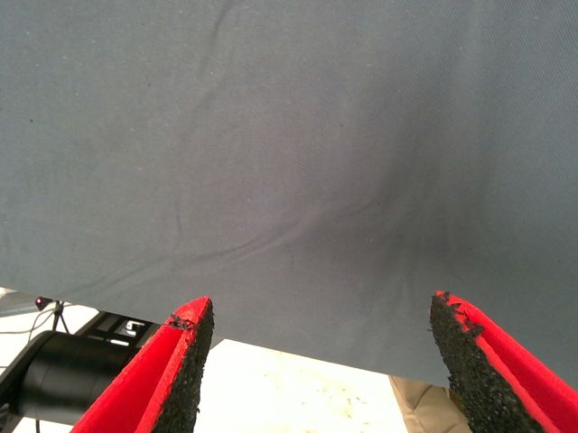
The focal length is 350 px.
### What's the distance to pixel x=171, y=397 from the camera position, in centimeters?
6.3

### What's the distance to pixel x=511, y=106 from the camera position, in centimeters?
20.0

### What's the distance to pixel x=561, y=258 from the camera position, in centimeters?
24.0

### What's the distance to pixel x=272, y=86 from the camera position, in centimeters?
20.1

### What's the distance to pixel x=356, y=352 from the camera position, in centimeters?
28.3

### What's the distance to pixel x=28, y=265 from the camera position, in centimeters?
25.9

